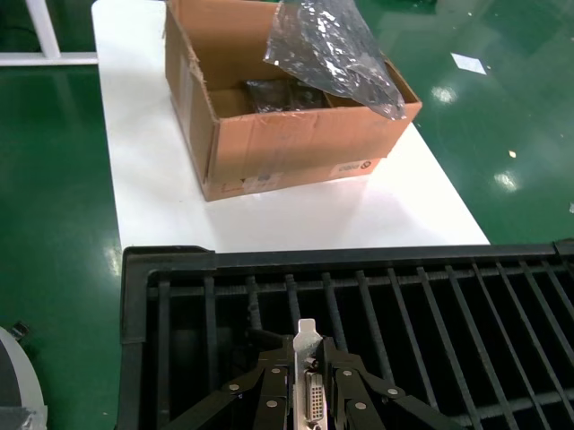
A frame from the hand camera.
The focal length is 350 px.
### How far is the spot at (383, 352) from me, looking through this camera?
Roughly 33.5cm from the viewpoint.

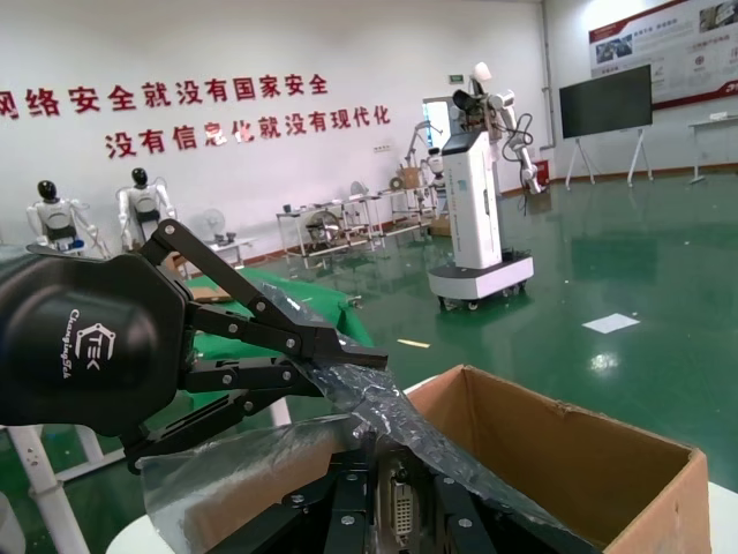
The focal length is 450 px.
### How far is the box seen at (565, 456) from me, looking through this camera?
Roughly 41.6cm from the viewpoint.

